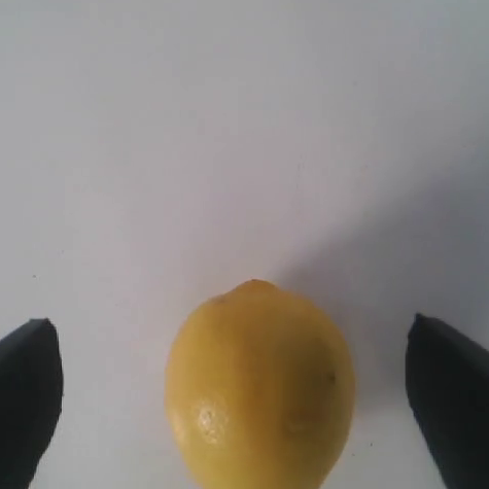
If the hand keeps moving straight where it points, how far until the fingertips are level with the lemon?
Answer: roughly 1.2 centimetres
Does the ray from the fingers go within 3.2 centimetres of the lemon?
Answer: yes
